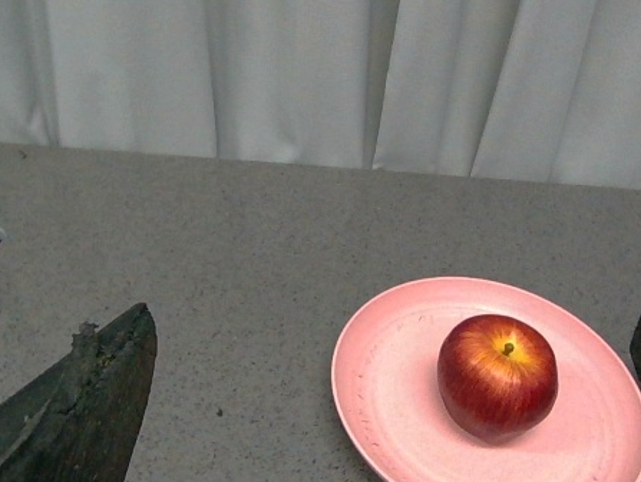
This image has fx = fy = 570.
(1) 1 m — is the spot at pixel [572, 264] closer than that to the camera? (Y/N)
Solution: Y.
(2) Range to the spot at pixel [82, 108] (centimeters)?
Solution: Around 71.2 cm.
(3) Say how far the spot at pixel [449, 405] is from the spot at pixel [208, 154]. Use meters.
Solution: Around 0.474 m.
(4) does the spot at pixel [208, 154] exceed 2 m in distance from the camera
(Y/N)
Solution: N.
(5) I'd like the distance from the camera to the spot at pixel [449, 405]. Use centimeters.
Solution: Around 39.1 cm.
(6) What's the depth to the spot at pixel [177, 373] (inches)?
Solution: Around 17.7 in.
